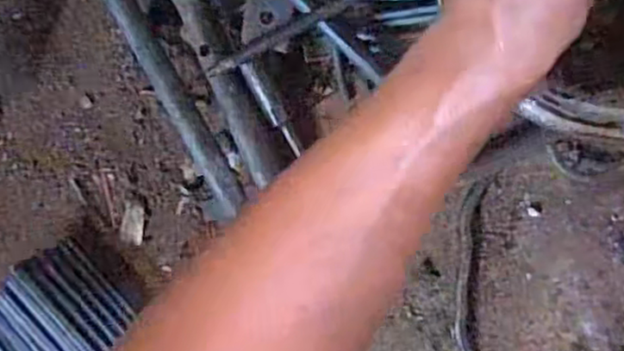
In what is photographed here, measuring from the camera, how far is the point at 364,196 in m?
0.244

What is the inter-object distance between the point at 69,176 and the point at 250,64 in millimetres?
193

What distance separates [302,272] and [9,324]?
15.51 inches

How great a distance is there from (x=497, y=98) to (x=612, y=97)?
168 mm

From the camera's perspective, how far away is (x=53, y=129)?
0.565 metres

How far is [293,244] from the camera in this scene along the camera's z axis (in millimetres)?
225

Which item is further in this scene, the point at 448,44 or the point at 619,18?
the point at 619,18

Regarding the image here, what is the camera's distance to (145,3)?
51.4cm

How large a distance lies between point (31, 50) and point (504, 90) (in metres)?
0.429

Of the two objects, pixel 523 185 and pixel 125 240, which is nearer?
pixel 523 185

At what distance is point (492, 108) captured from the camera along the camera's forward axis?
28.8cm

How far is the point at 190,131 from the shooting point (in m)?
0.499

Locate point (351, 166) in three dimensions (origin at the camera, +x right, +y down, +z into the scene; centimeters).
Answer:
(1.5, -0.4, 24.5)

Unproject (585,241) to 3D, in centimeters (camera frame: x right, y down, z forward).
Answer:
(19.7, 4.7, 46.7)

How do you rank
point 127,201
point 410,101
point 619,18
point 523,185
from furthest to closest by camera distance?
point 127,201 > point 523,185 > point 619,18 > point 410,101

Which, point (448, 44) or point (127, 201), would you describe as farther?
point (127, 201)

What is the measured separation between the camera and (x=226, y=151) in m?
0.513

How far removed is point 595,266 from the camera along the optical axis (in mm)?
467

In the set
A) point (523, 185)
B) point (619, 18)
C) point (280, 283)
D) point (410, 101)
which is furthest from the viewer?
point (523, 185)

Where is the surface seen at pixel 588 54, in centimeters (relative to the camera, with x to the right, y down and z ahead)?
(18.6, -8.1, 43.1)

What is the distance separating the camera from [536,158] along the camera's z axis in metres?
0.467

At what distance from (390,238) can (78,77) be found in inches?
15.37

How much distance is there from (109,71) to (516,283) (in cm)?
35.8
